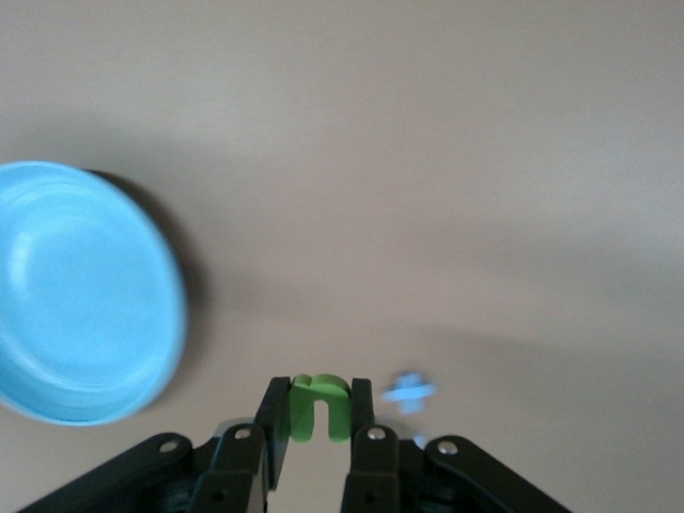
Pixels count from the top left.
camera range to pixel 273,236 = 0.295 metres.
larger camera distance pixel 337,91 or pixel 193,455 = Pixel 337,91.
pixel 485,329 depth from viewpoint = 0.289 metres.
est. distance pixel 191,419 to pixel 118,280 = 0.124 metres.
